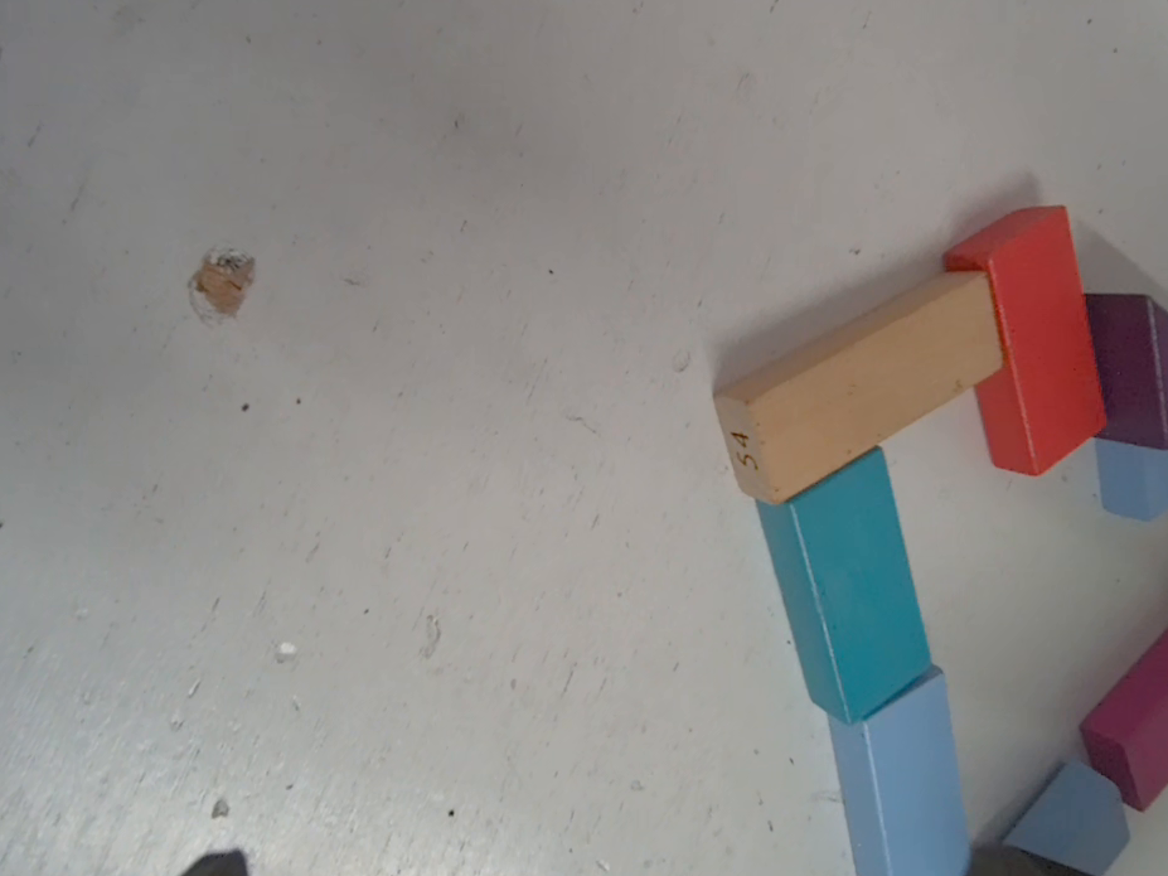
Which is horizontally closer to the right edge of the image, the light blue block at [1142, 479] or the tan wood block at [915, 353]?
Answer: the light blue block
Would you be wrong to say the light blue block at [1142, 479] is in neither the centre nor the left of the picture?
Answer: no
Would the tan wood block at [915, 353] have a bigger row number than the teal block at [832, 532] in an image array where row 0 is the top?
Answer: no
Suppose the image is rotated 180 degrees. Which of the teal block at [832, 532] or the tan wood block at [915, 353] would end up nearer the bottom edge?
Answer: the tan wood block
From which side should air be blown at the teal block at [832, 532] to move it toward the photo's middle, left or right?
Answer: right
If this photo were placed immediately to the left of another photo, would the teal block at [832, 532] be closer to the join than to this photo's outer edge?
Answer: yes
